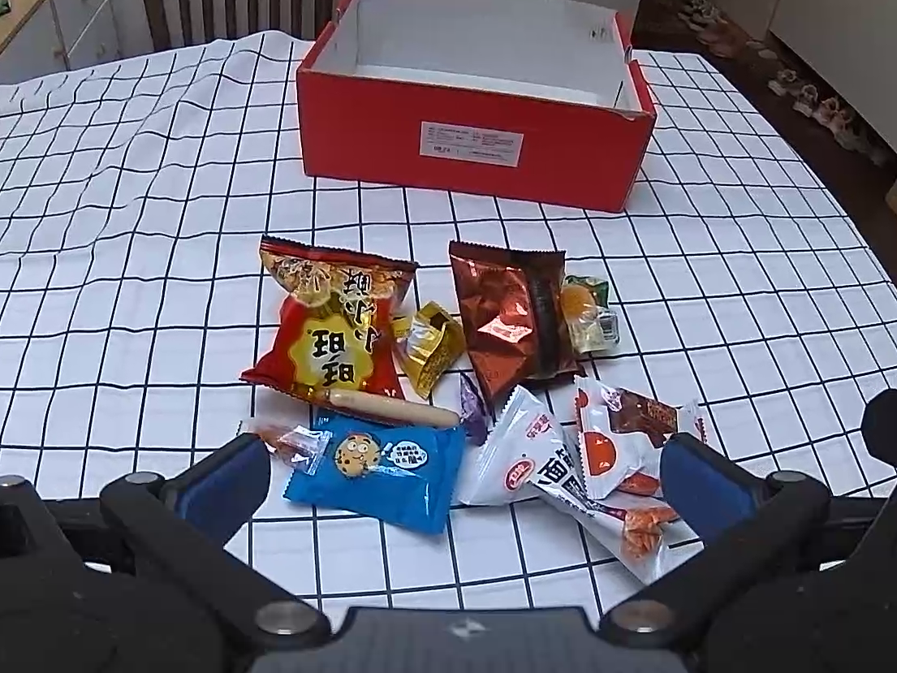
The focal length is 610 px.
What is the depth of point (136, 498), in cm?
8.3
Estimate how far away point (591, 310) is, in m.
0.402
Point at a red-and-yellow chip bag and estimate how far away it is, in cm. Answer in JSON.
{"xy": [334, 318], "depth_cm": 35.2}
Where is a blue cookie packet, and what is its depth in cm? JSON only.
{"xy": [398, 476], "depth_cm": 32.2}
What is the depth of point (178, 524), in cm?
7.8
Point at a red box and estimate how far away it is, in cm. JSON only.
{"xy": [442, 91], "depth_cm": 43.2}
